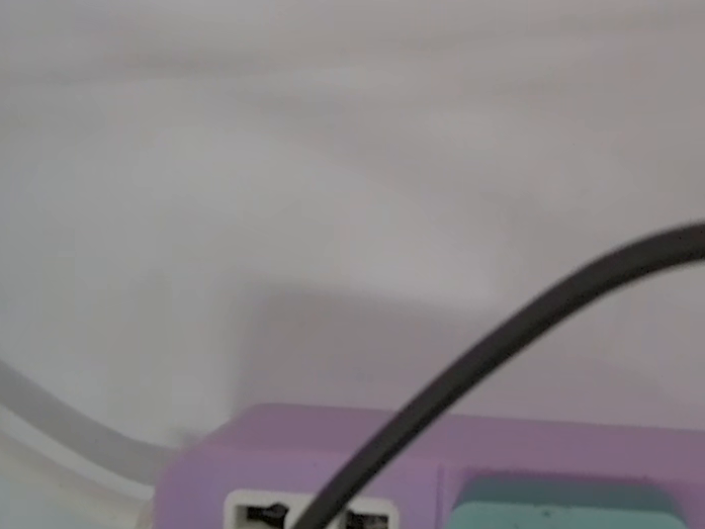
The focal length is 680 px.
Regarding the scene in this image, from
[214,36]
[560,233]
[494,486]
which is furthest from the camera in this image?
[214,36]

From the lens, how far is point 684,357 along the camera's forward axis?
0.14m

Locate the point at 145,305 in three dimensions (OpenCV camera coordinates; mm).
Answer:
(-44, 9, 175)

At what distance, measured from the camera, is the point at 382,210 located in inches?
6.21

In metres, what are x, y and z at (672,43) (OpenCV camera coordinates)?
(0.071, -0.046, 0.138)

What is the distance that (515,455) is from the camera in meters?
0.13

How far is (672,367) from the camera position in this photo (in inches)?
5.49

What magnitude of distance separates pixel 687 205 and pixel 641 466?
5.5 cm

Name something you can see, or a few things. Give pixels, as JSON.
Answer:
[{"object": "purple power strip", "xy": [566, 461]}]

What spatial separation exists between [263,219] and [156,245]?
25 mm

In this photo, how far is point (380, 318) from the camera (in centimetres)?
15.9

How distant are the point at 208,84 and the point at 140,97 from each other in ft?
0.05

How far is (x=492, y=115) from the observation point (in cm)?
15.0

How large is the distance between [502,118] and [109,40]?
3.60 inches

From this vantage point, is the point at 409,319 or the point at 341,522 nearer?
the point at 341,522

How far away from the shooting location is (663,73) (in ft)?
0.46

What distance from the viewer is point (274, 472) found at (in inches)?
5.38

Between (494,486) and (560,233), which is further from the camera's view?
(560,233)
